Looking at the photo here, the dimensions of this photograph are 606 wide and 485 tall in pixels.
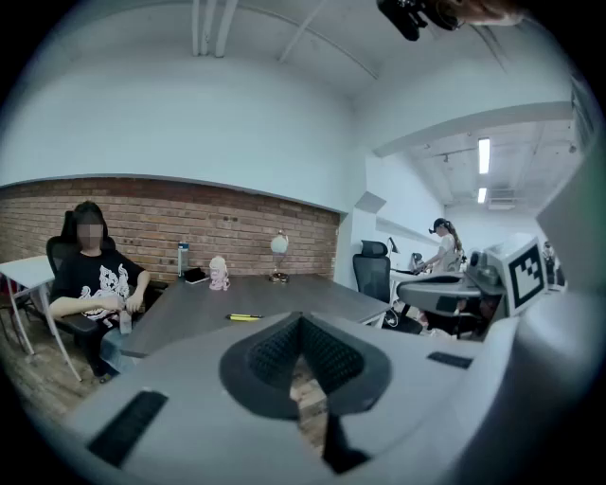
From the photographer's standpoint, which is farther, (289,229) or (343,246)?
(343,246)

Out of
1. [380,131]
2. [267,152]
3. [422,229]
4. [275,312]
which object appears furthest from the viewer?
[422,229]

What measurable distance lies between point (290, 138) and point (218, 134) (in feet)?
1.91

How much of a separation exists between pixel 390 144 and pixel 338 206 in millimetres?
888

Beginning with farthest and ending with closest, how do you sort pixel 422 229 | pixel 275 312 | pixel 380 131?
pixel 422 229 > pixel 380 131 > pixel 275 312

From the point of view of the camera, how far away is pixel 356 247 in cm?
143.8

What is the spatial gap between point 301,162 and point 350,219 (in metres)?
0.73

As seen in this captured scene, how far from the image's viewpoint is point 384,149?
1.27m

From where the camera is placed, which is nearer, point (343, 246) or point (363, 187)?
point (363, 187)

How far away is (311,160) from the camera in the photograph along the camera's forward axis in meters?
1.18

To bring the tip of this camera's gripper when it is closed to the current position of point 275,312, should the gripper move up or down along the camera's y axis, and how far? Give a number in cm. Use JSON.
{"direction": "down", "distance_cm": 26.1}

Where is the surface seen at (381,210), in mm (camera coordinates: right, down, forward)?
(1033, -417, 1724)

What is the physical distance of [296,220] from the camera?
130.6 centimetres

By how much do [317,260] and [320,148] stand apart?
1111 mm

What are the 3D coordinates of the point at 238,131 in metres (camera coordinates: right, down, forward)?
(-0.484, -0.835, 0.859)

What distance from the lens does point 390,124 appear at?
1.11 m

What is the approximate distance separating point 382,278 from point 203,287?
154.0 centimetres

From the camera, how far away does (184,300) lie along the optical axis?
533 mm

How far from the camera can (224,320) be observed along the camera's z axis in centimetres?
47.0

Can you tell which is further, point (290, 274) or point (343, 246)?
point (343, 246)

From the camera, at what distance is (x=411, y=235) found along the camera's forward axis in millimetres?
2538

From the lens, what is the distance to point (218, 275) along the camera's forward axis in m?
0.85

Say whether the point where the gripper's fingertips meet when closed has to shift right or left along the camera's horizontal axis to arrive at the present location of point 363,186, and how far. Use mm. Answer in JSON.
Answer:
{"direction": "right", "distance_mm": 583}

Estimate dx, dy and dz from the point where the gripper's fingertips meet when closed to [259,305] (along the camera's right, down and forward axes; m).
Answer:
(-0.216, 0.254, 0.536)

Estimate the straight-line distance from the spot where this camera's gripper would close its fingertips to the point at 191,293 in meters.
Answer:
0.82

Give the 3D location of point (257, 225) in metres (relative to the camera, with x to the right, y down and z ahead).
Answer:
(-0.371, -0.134, 1.128)

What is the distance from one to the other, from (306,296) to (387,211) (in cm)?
170.5
